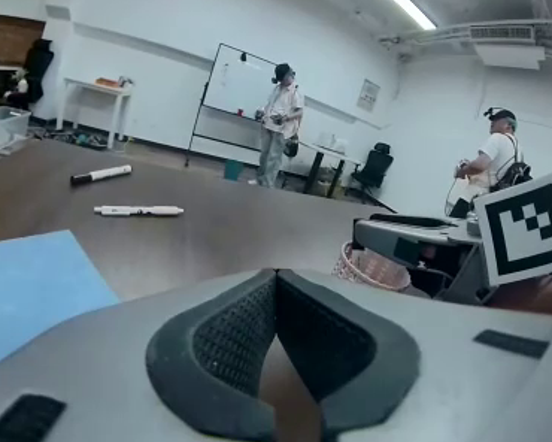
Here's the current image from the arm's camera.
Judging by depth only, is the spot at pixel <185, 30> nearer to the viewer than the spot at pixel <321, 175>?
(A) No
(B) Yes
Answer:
(B)
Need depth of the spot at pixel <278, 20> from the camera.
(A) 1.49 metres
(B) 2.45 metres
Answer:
(B)
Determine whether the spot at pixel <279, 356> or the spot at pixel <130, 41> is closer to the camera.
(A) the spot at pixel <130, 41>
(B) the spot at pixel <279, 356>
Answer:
(B)
